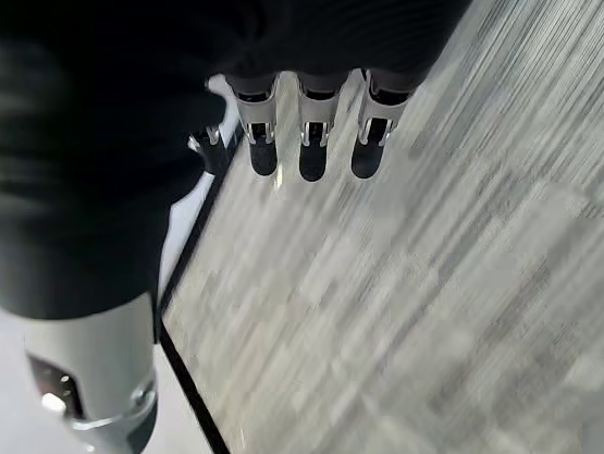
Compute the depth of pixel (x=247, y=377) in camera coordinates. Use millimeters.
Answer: Roughly 1017mm.
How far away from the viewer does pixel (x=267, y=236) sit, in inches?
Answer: Estimated at 41.2in.
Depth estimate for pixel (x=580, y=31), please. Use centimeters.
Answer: I'd estimate 59.0cm.
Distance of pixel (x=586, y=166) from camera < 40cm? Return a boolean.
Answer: false
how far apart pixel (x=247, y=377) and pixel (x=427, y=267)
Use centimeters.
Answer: Looks like 64.7cm.
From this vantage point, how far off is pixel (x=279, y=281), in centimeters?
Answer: The depth is 98.4cm.
